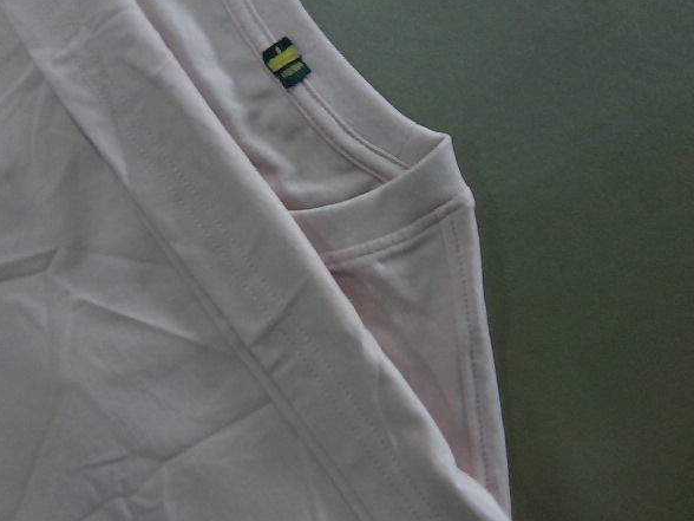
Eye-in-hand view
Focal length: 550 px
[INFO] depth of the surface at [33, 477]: 20.2 centimeters
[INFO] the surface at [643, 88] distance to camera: 18.6 centimeters
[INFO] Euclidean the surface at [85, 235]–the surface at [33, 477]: 9.3 centimeters
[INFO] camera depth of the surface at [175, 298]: 19.9 centimeters
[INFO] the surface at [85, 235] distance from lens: 20.4 centimeters
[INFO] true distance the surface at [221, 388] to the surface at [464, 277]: 9.5 centimeters
